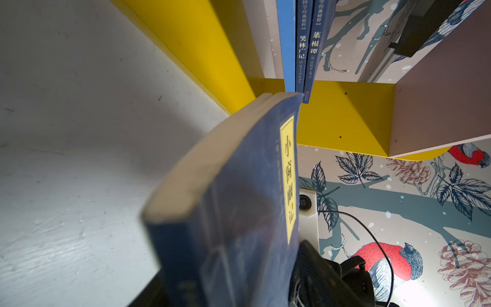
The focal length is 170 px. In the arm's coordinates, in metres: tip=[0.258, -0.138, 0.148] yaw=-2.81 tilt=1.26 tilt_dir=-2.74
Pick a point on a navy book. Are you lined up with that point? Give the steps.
Navy book: pixel (317, 32)
Spot straight below the gripper: (72, 199)
Gap right in the picture ≈ 0.098 m
Gap up in the picture ≈ 0.109 m
Picture right, in the arm's axes = (cos(yaw), sin(yaw)) = (cos(-2.81), sin(-2.81)) = (-0.946, -0.326)
Picture up, in the arm's axes = (-sin(yaw), cos(yaw)) = (0.326, -0.946)
Move = gap right * picture right + gap up * picture up = 0.098 * (-0.946, -0.326) + 0.109 * (0.326, -0.946) = (-0.057, -0.135) m
New position = tip + move = (0.258, -0.138) + (-0.057, -0.135) = (0.201, -0.273) m
Length of the move = sqrt((-0.057)^2 + (-0.135)^2) = 0.147 m
Lined up (within 0.02 m)? 0.147 >= 0.02, so no
